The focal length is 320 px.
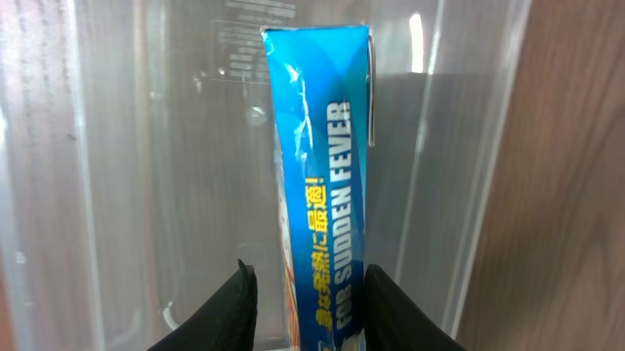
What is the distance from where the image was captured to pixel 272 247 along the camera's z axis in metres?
0.200

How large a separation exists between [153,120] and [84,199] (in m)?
0.056

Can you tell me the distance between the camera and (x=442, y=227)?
230 mm

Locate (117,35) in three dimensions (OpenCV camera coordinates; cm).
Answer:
(-9.3, -6.7, 15.1)

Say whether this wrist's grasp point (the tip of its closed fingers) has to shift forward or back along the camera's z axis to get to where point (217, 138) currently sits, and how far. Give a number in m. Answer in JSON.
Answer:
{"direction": "forward", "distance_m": 0.080}

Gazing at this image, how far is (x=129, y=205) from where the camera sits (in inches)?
6.78

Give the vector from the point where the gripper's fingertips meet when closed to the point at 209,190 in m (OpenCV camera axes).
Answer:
(-0.057, -0.025, 0.086)

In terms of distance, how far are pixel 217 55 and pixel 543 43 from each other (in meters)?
0.212

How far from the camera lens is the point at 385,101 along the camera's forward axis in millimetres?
194

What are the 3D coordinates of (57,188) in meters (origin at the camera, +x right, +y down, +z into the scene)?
(-0.130, 0.007, 0.162)

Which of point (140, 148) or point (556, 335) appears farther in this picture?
point (556, 335)

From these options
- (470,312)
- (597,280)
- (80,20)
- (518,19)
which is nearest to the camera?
(80,20)

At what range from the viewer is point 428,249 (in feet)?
0.760

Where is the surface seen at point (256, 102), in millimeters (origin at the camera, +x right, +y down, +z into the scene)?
(-29, -39, 175)

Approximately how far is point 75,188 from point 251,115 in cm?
9.9

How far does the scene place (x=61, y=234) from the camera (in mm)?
168

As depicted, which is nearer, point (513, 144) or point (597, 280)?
point (513, 144)

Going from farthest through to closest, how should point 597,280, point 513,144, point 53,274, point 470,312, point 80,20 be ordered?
point 597,280, point 470,312, point 513,144, point 53,274, point 80,20

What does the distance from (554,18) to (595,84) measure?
6.4 centimetres

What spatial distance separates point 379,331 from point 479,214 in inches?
7.67

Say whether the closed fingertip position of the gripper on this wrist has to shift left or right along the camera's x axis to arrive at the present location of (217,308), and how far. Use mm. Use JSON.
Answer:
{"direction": "left", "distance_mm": 19}

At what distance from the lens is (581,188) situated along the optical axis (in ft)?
0.832

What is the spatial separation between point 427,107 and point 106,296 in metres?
0.225

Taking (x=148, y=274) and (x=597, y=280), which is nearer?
(x=148, y=274)

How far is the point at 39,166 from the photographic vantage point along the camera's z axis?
0.516 ft

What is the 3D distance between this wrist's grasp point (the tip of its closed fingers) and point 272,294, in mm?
124

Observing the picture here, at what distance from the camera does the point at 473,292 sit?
25.5 centimetres
